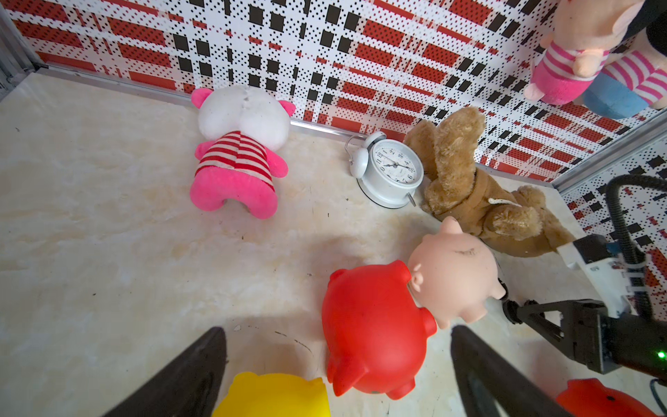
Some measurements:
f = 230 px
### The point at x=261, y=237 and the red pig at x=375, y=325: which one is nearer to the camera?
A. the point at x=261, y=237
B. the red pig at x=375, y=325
B. the red pig at x=375, y=325

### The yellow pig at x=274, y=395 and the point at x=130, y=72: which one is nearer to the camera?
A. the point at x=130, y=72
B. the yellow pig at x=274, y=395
B. the yellow pig at x=274, y=395

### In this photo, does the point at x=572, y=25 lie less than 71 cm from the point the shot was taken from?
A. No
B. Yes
B. Yes

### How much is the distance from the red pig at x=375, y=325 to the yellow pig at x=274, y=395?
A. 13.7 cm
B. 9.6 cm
B. 9.6 cm

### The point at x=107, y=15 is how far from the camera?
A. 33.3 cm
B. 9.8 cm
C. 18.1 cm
A. 33.3 cm

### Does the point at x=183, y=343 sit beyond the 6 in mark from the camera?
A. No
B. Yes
B. Yes

